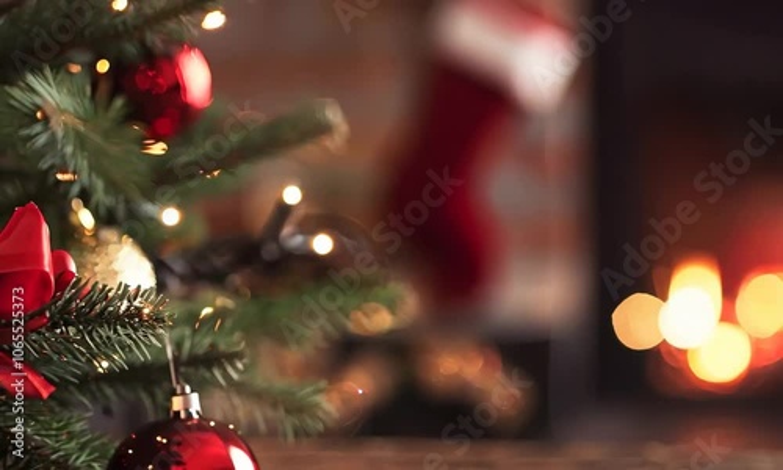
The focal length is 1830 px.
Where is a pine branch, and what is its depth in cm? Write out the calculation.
Position in the image: (248, 141)
Edge pixels: (155, 171), (342, 113)
Size in the image = √((342 - 155)² + (171 - 113)²) = 196 px
Real size ≈ 13.7 cm
Distance = focal length · real size / size in the image = 1830 · 13.7 / 196 = 127.9 cm
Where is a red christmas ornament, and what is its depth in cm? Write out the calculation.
Position in the image: (168, 91)
Edge pixels: (135, 115), (207, 63)
Size in the image = √((207 - 135)² + (115 - 63)²) = 89 px
Real size ≈ 6.1 cm
Distance = focal length · real size / size in the image = 1830 · 6.1 / 89 = 125.4 cm
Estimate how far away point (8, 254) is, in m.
1.067
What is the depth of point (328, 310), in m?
1.317
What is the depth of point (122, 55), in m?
1.246
